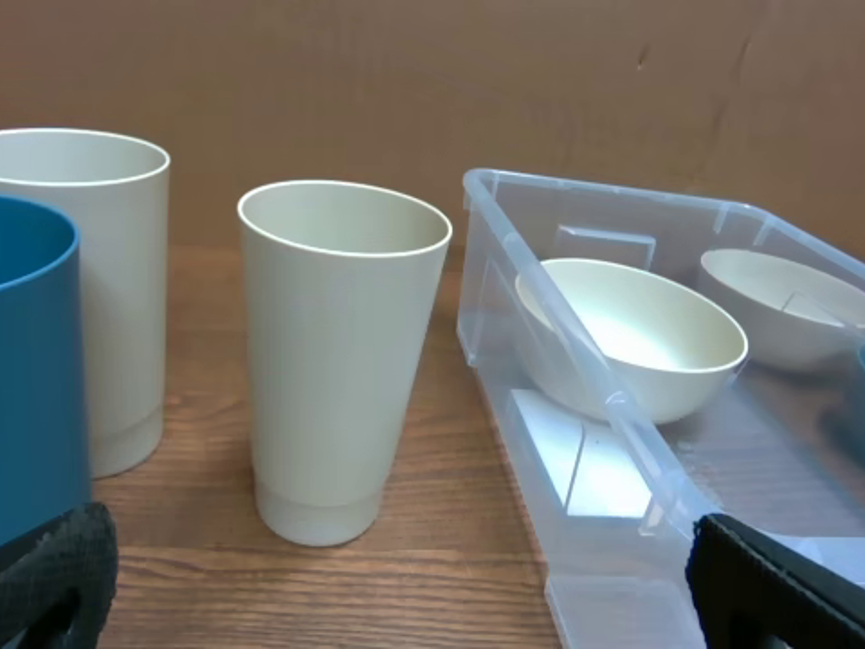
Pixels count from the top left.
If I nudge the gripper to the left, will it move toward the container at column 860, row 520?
No.
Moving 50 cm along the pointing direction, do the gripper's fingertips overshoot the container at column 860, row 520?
Yes.
